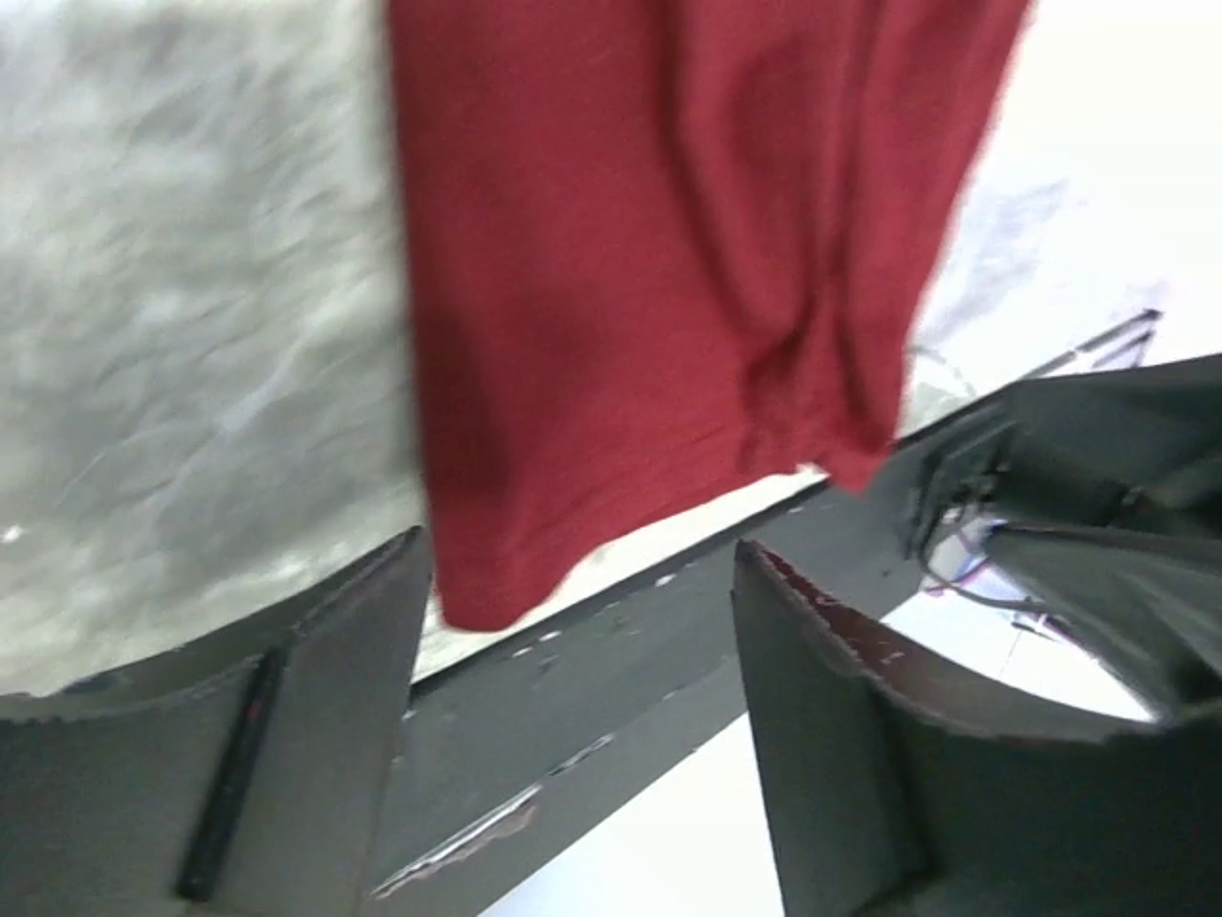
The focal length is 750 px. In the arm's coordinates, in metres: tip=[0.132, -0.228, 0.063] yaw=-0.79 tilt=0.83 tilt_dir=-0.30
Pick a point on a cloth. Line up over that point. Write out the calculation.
Cloth: pixel (680, 201)
Spot straight below the gripper: (458, 471)
Gap right in the image ≈ 0.070 m
Gap up in the image ≈ 0.053 m
Image right, in the arm's axes = (cos(yaw), sin(yaw)) = (cos(-0.79), sin(-0.79)) = (0.704, -0.710)
Image up, in the arm's axes = (-sin(yaw), cos(yaw)) = (0.710, 0.704)
Move = gap right × image right + gap up × image up = 0.070 × (0.704, -0.710) + 0.053 × (0.710, 0.704) = (0.087, -0.012) m
Target = tip + move = (0.132, -0.228) + (0.087, -0.012) = (0.219, -0.240) m
Distance to move = √(0.087² + (-0.012)²) = 0.088 m
Lined up before the move (within 0.02 m)? 0.088 ≥ 0.02, so no
